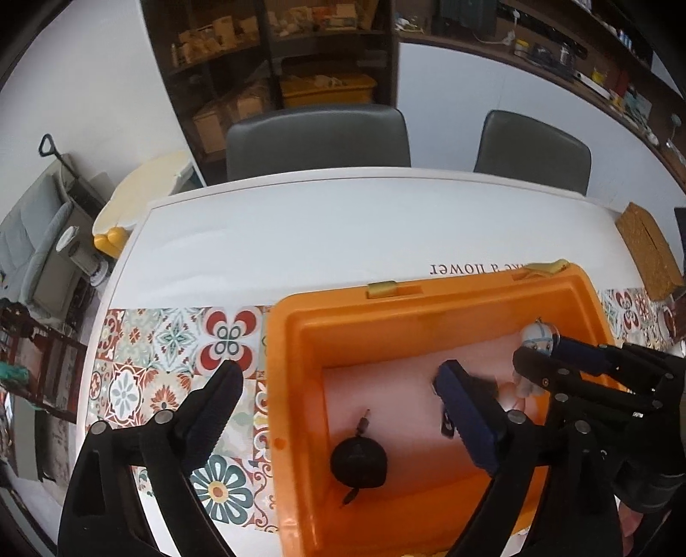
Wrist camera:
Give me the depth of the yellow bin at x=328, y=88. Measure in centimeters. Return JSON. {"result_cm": 77.4}
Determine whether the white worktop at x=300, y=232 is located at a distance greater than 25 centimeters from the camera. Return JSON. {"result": true}
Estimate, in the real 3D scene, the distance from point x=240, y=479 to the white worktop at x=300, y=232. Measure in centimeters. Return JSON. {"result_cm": 36.0}
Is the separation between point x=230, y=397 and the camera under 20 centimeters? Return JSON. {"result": true}
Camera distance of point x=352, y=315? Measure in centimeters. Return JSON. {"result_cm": 18.3}
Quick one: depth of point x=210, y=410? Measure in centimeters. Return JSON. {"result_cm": 8.2}
